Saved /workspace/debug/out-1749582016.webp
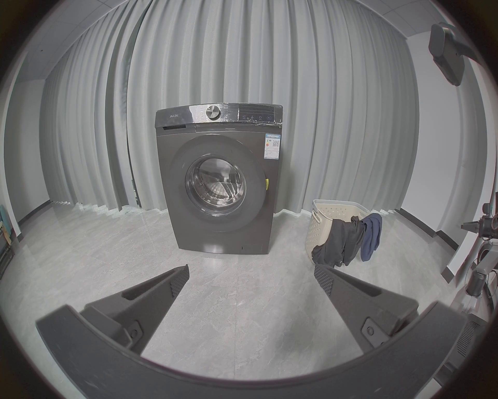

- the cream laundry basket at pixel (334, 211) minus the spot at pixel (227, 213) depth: 164 millimetres.
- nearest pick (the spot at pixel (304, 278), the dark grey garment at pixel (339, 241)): The dark grey garment at pixel (339, 241).
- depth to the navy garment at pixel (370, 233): 578 millimetres.
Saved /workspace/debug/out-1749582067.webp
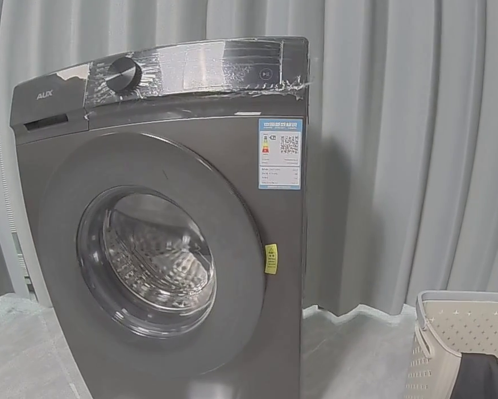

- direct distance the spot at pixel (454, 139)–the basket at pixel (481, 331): 678 millimetres.
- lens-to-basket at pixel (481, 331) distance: 562 millimetres.
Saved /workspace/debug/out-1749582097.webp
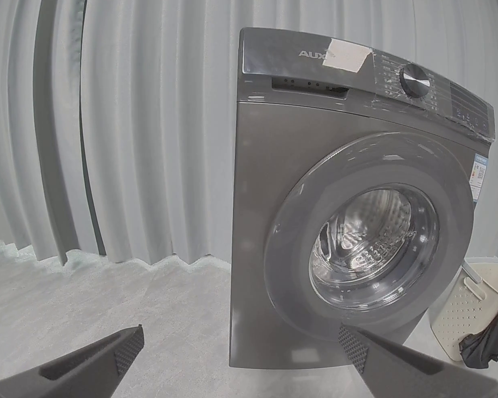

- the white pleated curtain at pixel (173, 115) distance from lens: 815 millimetres.
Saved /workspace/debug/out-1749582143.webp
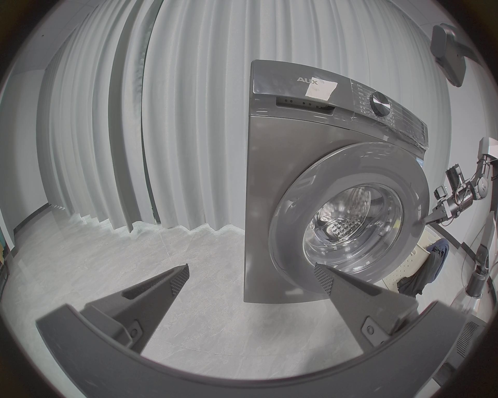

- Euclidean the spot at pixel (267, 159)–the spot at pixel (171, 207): 932 millimetres.
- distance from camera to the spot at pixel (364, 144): 211 millimetres.
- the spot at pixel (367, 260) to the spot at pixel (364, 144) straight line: 390 millimetres.
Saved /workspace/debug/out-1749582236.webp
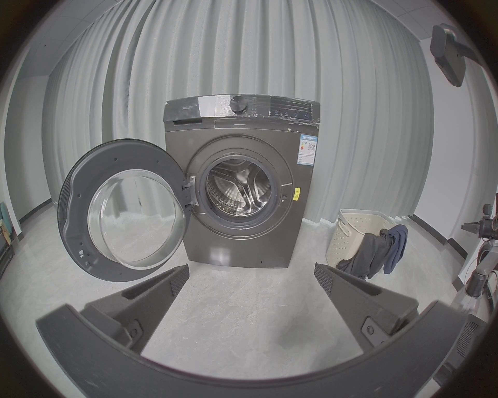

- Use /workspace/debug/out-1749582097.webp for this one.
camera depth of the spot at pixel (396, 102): 301 millimetres.
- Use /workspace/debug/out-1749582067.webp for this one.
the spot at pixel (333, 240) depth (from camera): 1054 millimetres.
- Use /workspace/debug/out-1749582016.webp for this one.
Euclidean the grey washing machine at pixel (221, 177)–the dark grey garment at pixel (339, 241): 680 millimetres.
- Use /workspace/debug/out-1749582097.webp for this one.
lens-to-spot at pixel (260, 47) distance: 283 millimetres.
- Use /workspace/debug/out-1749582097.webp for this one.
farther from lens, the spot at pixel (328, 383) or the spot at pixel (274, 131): The spot at pixel (328, 383).
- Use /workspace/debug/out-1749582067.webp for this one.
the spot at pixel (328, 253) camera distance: 1077 millimetres.
